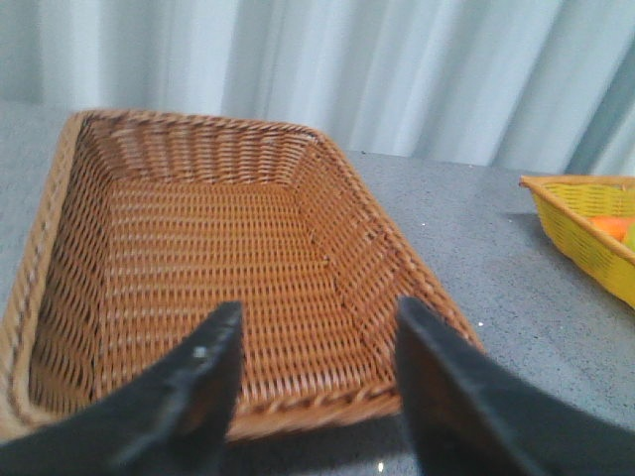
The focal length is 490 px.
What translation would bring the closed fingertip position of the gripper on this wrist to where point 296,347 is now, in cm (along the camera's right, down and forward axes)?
(-1.4, 4.9, 19.6)

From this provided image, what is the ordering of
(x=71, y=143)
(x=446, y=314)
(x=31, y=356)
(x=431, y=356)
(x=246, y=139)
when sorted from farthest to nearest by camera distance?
(x=246, y=139)
(x=71, y=143)
(x=446, y=314)
(x=31, y=356)
(x=431, y=356)

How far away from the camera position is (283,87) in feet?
2.160

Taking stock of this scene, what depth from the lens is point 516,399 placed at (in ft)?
0.230

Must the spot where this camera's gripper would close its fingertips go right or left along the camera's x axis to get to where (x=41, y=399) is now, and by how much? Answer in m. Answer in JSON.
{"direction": "left", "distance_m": 0.111}

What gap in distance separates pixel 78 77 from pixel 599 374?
2.005 ft

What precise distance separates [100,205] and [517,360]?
34.1 centimetres

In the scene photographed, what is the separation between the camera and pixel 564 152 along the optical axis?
0.775 meters

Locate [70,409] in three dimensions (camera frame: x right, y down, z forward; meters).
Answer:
(-0.112, 0.086, 0.223)

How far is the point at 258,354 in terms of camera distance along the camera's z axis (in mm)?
303

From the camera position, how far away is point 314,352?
31.1 cm

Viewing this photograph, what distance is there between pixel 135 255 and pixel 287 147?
0.198 metres

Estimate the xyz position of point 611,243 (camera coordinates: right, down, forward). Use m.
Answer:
(0.262, 0.023, 0.441)

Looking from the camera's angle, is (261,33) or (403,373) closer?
(403,373)

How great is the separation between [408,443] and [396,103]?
1.617 feet

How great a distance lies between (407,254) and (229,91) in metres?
0.382

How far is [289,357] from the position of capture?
304 millimetres

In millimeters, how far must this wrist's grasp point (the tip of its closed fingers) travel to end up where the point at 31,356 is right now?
159

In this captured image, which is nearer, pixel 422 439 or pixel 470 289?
pixel 422 439

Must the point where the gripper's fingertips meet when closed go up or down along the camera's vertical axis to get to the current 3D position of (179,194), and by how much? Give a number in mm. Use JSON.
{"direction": "up", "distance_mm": 54}

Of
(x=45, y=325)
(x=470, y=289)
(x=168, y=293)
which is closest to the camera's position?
(x=45, y=325)

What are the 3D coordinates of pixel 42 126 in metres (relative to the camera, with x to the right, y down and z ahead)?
(-0.289, -0.096, 0.517)

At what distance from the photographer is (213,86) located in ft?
2.015

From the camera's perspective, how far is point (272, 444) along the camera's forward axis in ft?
0.881

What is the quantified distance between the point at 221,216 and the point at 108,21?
29.3 centimetres

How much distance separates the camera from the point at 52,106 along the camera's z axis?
56.7 cm

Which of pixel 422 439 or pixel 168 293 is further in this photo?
pixel 168 293
